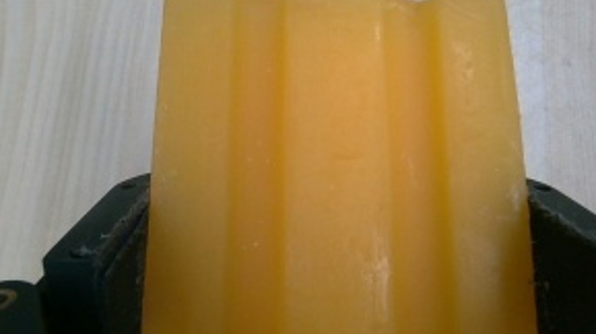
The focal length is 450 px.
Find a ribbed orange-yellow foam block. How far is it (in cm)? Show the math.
Pixel: (339, 299)
Opposite edges: (151, 204), (524, 204)
Span in pixels = 524 - 151 = 373 px
Real span ≈ 6.5 cm
Depth = focal length × real span / span in pixels = 450 × 6.5 / 373 = 7.8 cm
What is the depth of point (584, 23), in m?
0.196
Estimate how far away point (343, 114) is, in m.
0.079
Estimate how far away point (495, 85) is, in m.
0.081
